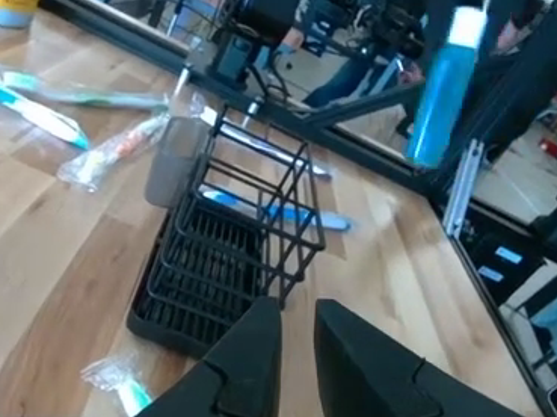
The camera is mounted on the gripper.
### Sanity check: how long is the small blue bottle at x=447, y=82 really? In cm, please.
Around 9.2 cm, longest side.

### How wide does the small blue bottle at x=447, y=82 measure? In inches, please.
About 0.9 in, judging by the image.

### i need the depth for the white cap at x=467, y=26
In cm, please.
27.5 cm from the camera.

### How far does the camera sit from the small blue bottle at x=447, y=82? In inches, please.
Close to 11.1 in.

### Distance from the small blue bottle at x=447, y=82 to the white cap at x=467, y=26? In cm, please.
approx 3.2 cm

